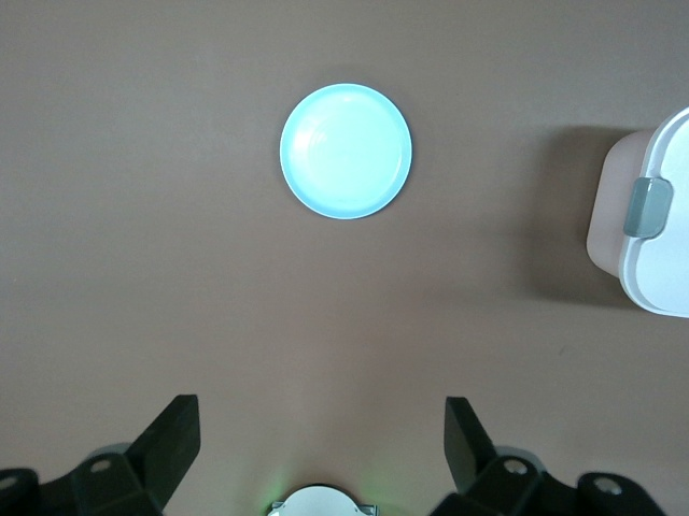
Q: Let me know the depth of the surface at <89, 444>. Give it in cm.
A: Maybe 73.0 centimetres.
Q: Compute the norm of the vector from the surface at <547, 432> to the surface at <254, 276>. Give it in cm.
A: I get 54.4 centimetres.
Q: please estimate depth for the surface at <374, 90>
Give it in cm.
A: Roughly 56.5 centimetres from the viewpoint.
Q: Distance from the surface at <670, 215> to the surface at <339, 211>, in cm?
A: Close to 39.8 centimetres.
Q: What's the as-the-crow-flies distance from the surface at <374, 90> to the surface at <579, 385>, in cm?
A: It comes to 55.7 centimetres.
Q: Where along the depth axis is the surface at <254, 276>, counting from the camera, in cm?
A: 65.0 centimetres or so.
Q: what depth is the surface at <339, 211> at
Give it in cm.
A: Close to 61.1 centimetres.
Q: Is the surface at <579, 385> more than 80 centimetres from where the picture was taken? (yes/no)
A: No.
